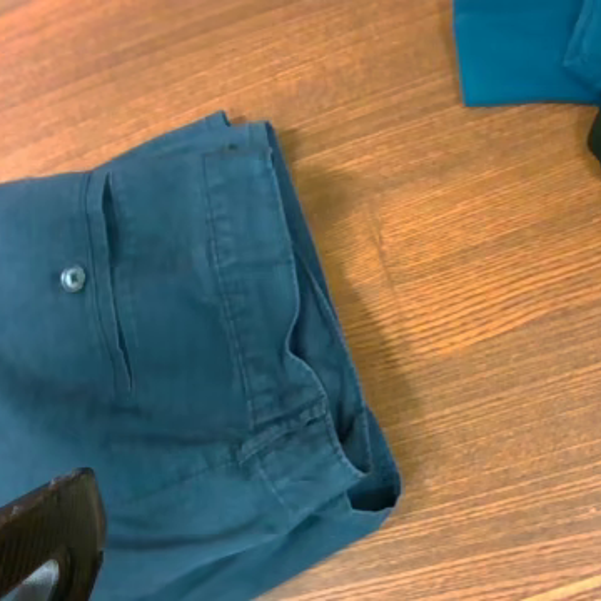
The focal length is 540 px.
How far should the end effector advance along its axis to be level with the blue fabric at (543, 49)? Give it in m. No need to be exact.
0.28 metres

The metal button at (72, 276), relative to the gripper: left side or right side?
left

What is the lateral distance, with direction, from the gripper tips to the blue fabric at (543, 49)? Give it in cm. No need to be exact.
right 10 centimetres

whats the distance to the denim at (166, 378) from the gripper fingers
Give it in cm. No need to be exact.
20 centimetres

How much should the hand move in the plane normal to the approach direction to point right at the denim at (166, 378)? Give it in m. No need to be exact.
left 0.10 metres, down 0.07 metres

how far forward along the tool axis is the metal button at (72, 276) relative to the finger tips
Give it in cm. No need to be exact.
19 centimetres

